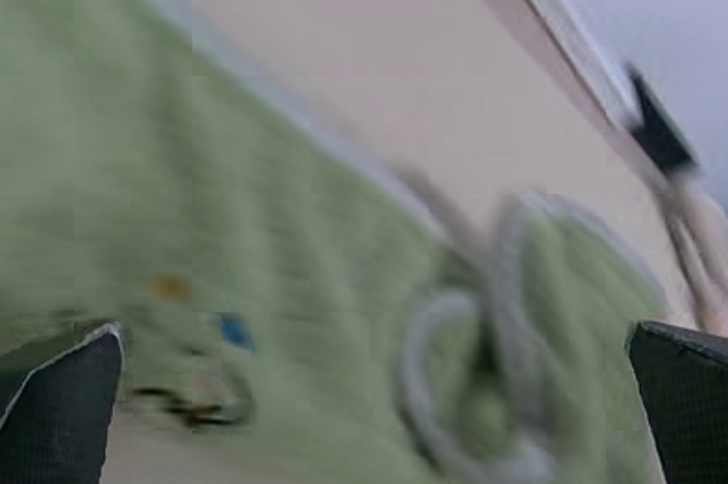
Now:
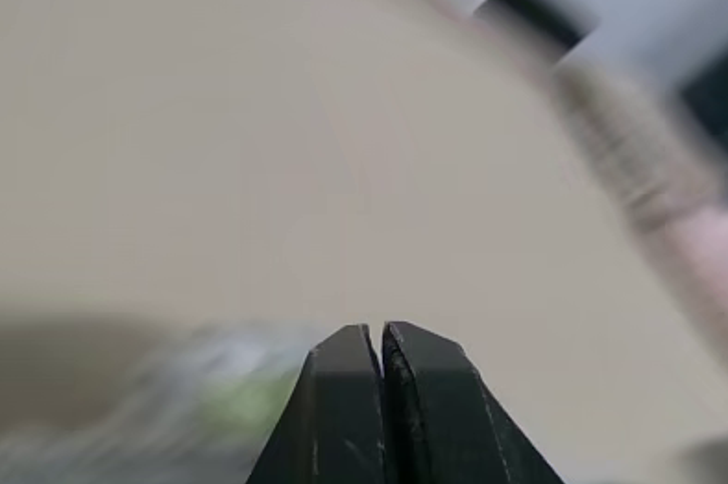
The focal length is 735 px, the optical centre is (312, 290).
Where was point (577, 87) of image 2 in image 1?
[679, 199]
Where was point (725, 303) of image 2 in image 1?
out of view
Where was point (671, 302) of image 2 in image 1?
hidden
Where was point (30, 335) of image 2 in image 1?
[450, 188]
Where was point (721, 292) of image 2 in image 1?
out of view
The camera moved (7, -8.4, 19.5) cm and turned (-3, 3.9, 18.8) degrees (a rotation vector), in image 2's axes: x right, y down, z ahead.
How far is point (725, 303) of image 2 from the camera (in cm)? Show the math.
Same point in image 1: out of view, so can't triangulate
Estimated depth: about 48.5 cm
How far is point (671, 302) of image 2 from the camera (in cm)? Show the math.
Same point in image 1: hidden, so can't triangulate
Estimated depth: about 48.5 cm
